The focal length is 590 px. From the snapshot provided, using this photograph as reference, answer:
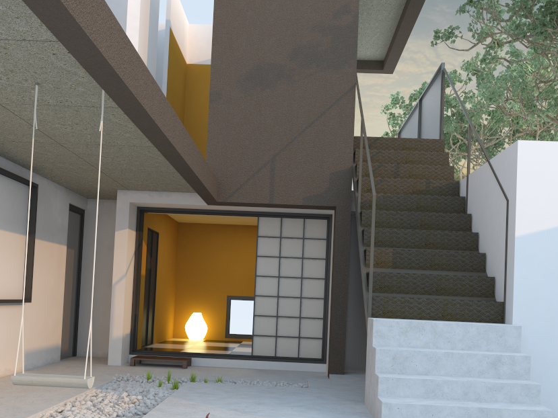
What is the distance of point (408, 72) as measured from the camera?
1982 centimetres

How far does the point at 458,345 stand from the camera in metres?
4.58

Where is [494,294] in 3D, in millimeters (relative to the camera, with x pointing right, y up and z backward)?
(1912, -761, -5235)

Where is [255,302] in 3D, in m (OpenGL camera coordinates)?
(-0.31, -1.23, -7.71)

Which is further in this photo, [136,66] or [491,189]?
[491,189]

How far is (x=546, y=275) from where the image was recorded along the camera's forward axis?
4.80 meters

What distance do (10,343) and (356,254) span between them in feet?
13.4

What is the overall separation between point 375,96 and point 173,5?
1120 cm

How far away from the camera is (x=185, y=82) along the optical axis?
11.0m

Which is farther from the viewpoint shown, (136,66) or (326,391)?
(326,391)

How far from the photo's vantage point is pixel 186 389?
522 centimetres

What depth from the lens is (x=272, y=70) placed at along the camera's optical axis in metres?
7.35

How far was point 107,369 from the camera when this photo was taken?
22.0ft

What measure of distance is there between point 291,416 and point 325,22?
16.2ft

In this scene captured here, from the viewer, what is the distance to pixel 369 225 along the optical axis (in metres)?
6.08

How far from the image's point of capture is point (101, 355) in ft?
26.2

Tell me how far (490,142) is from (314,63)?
300 inches

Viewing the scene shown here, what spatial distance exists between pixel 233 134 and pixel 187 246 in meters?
3.81

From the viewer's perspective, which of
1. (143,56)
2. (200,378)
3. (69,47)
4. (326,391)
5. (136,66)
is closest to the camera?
(69,47)

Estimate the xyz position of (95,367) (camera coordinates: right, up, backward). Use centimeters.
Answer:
(-217, -187, -685)

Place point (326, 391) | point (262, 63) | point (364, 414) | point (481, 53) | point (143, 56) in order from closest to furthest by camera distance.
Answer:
point (364, 414), point (326, 391), point (262, 63), point (143, 56), point (481, 53)

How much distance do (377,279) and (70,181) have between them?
388 centimetres

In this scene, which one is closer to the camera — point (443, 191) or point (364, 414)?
point (364, 414)
